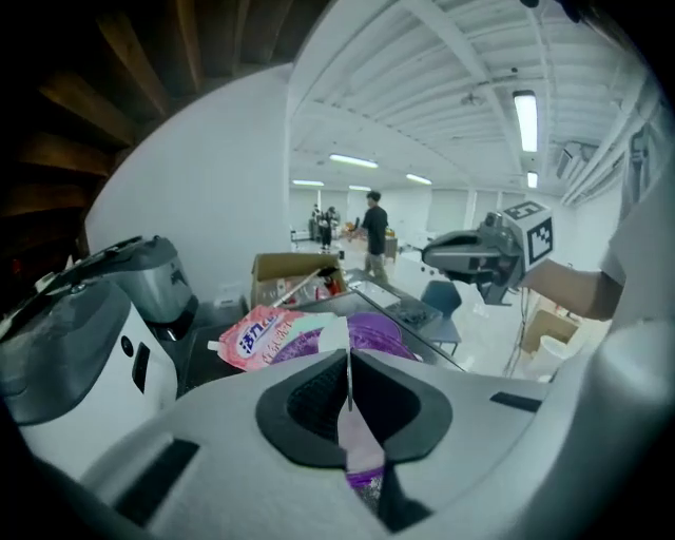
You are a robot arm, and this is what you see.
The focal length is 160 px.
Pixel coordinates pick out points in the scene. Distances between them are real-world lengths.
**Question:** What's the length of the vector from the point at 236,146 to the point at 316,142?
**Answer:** roughly 245 cm

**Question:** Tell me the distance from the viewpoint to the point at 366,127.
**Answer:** roughly 205 cm

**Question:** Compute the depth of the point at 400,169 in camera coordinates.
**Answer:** roughly 400 cm

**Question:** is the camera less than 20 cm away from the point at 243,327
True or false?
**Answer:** false

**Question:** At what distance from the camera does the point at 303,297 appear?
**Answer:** roughly 89 cm

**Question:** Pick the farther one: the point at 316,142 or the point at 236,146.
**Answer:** the point at 316,142

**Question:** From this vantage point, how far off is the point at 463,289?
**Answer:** roughly 239 cm

